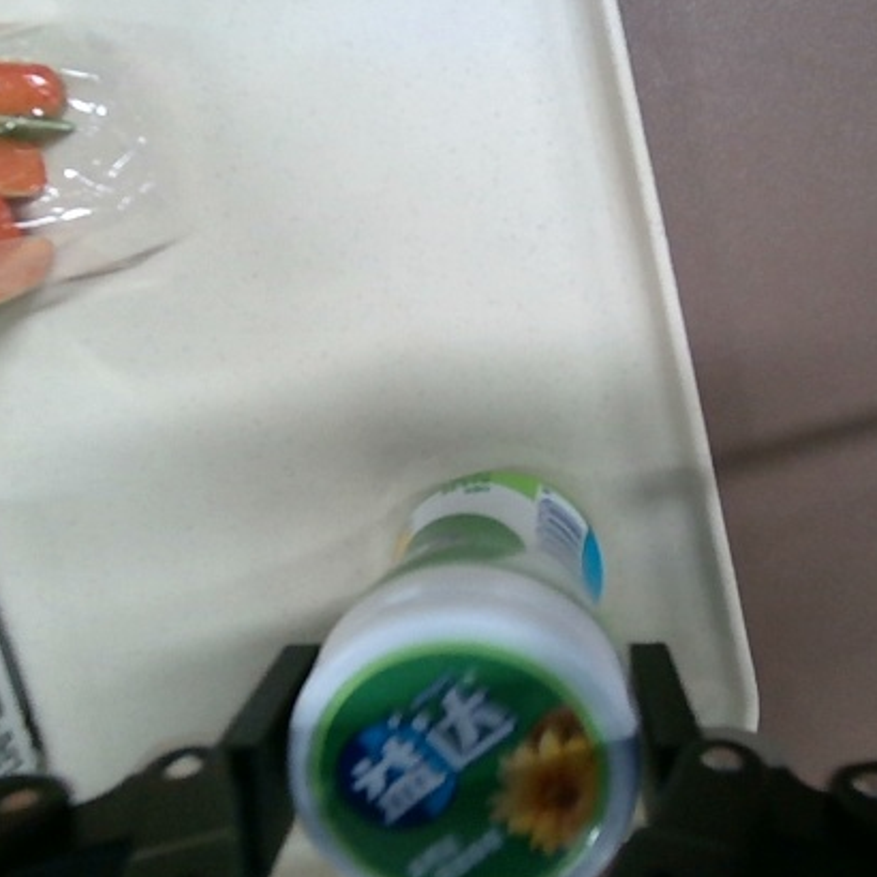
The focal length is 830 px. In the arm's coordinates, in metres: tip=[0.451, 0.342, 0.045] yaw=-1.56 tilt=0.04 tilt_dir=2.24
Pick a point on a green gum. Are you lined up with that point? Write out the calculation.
Green gum: at (465, 745)
Spot straight below the gripper: (481, 673)
Offset right in the picture ≈ 0.001 m
Offset up in the picture ≈ 0.006 m (as if seen from straight overhead; perspective puts the point's pixel below the landing spot)
Picture right, in the arm's axes = (cos(yaw), sin(yaw)) = (cos(-1.56), sin(-1.56)) = (0.011, -1.000)
Picture up, in the arm's axes = (-sin(yaw), cos(yaw)) = (1.000, 0.011)
Move = offset right × picture right + offset up × picture up = 0.001 × (0.011, -1.000) + 0.006 × (1.000, 0.011) = (0.006, -0.001) m
Goal = tip + move = (0.451, 0.342) + (0.006, -0.001) = (0.457, 0.341) m
Distance to move = √(0.006² + (-0.001)²) = 0.006 m
Lined up (within 0.02 m)? 0.006 < 0.02, so yes
